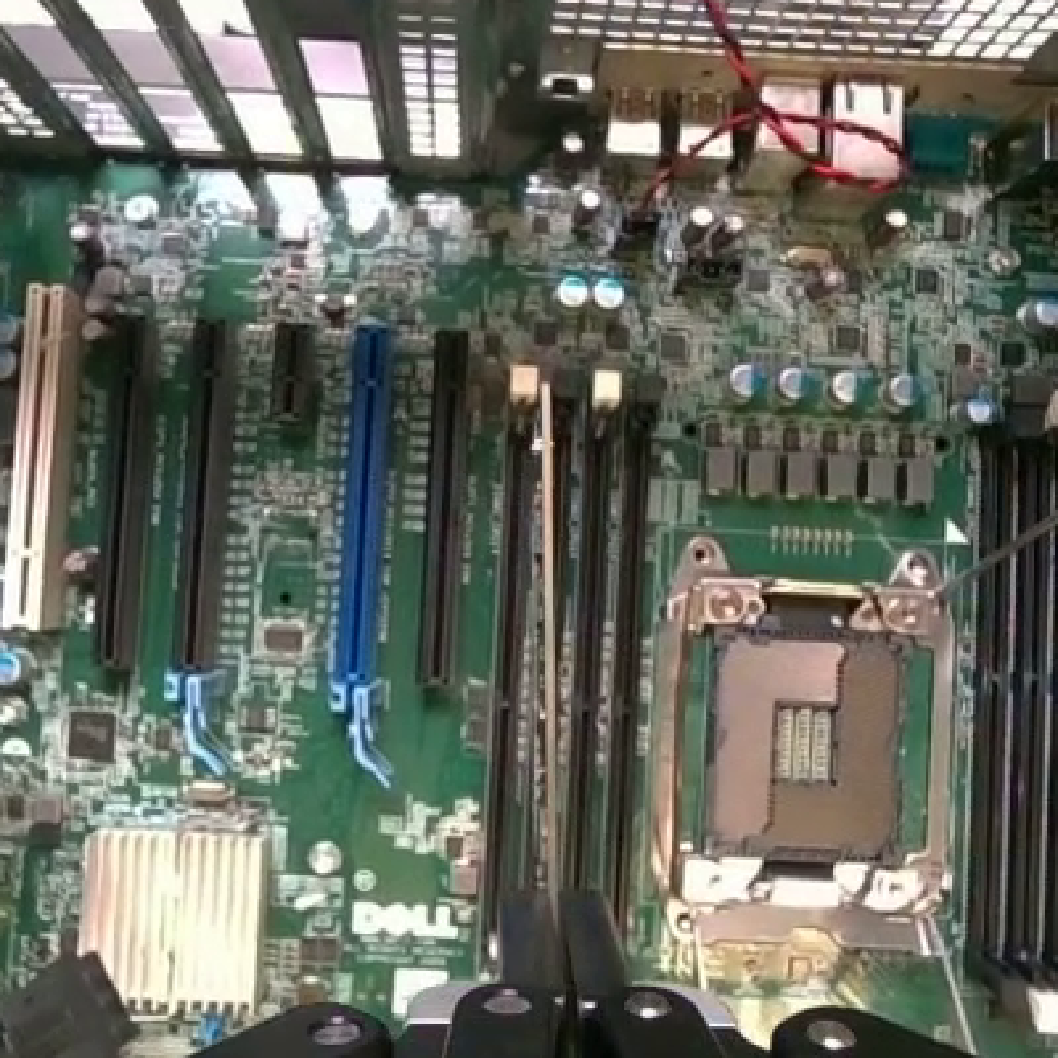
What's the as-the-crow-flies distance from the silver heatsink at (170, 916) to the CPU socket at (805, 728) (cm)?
16.7 cm
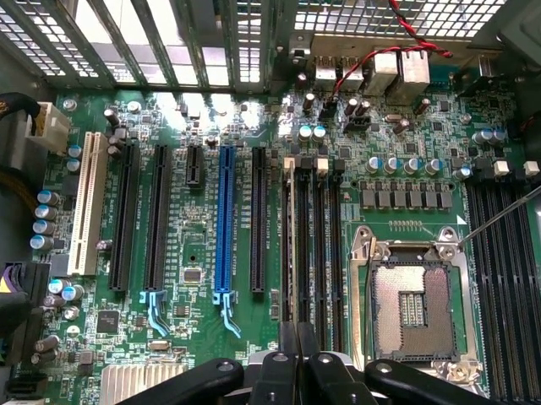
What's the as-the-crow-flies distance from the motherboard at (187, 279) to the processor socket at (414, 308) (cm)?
14.0 cm
